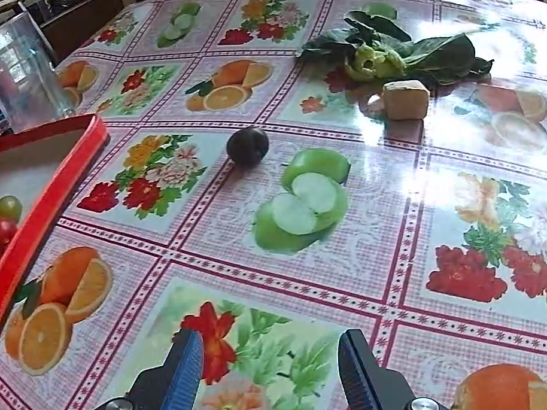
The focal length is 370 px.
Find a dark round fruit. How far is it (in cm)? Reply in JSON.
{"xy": [246, 148], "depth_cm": 23.0}
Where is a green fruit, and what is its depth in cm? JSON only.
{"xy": [323, 161], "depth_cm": 23.3}
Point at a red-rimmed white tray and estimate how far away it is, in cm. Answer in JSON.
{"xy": [40, 164], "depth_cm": 31.3}
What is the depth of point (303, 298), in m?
0.172
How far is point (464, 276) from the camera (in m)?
0.161
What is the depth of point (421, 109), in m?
0.228
